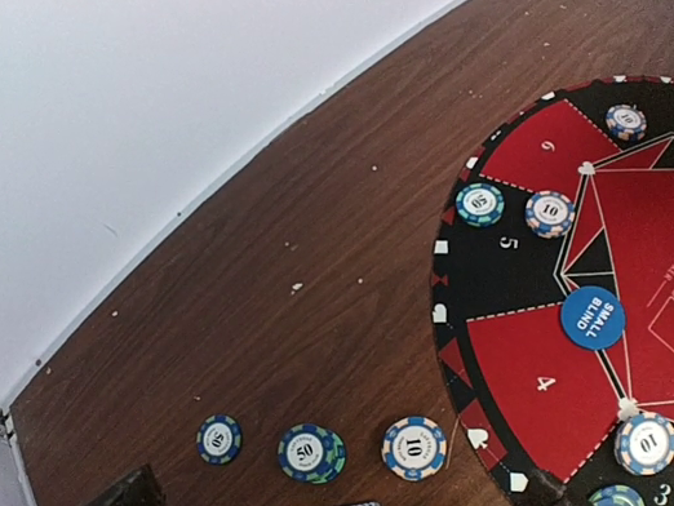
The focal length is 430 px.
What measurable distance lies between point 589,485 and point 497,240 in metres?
0.195

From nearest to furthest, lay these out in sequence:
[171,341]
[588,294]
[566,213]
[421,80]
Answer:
[588,294] < [566,213] < [171,341] < [421,80]

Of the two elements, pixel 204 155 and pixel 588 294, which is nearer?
pixel 588 294

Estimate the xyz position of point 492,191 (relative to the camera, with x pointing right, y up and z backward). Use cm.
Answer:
(13.0, 5.2, -34.7)

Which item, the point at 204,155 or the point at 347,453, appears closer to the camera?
the point at 347,453

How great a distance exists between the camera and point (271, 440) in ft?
0.982

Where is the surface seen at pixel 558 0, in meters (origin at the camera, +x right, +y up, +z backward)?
(0.315, 0.365, -0.498)

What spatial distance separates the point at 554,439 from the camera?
237mm

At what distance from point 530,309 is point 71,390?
1.454 ft

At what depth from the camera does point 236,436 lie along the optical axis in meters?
0.305

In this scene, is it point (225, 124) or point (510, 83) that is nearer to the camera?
point (510, 83)

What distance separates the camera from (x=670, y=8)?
1.419ft

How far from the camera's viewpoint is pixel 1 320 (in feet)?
1.297

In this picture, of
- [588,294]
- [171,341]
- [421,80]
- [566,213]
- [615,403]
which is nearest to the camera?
[615,403]

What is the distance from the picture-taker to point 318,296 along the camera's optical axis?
35.5 centimetres

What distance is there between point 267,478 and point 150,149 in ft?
1.137

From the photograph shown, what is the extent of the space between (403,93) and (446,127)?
0.264 ft

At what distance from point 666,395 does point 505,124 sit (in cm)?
28.3

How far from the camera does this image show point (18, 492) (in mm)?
357

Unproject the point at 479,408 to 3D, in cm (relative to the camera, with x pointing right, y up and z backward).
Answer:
(9.5, -10.2, -26.5)

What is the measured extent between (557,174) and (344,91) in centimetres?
27.3

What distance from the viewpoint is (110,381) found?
376mm

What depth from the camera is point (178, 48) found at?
39.1 cm
